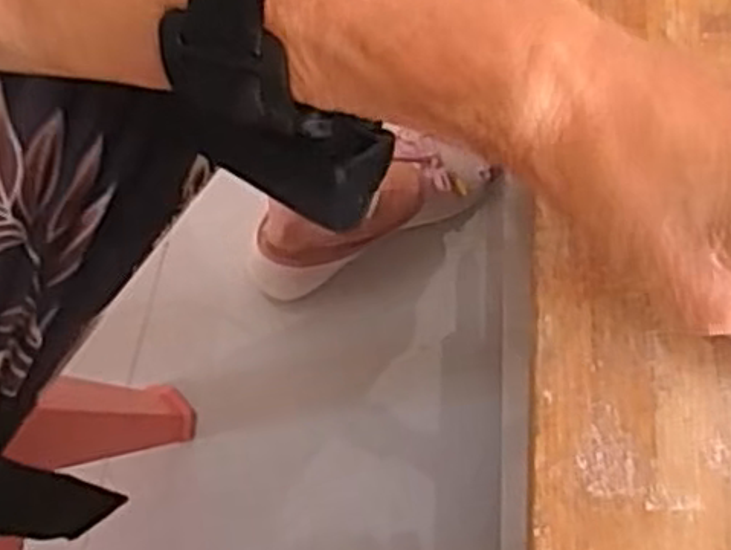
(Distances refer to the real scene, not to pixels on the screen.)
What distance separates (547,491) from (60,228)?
19.2 cm

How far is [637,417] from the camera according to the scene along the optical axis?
0.895 feet

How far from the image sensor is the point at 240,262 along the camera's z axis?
0.757m

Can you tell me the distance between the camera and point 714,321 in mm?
226

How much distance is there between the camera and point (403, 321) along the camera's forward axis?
0.756m

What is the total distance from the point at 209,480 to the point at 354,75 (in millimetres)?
552

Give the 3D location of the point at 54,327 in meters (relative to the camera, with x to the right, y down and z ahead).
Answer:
(-0.111, 0.019, 0.356)

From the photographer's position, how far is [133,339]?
2.467 ft

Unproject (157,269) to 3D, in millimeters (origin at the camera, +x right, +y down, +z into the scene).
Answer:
(-158, -5, 756)

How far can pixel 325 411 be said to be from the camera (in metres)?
0.753

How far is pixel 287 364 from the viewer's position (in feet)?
2.494

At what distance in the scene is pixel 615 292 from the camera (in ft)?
0.931

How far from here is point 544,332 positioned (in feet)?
0.924

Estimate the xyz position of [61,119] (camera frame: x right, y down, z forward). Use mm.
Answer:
(-104, -54, 339)
